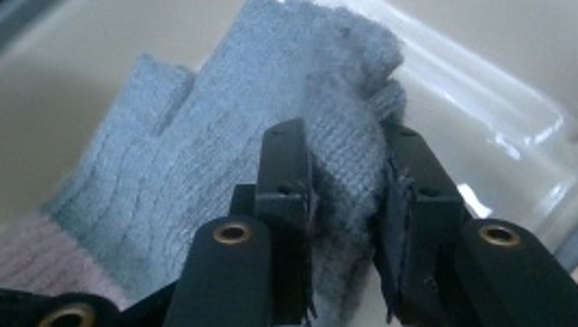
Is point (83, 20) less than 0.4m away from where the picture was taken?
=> Yes
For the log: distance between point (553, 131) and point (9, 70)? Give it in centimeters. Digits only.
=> 22.2
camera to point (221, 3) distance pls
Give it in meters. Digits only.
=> 0.234
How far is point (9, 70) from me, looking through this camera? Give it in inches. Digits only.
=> 7.3
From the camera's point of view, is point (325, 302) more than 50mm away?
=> Yes
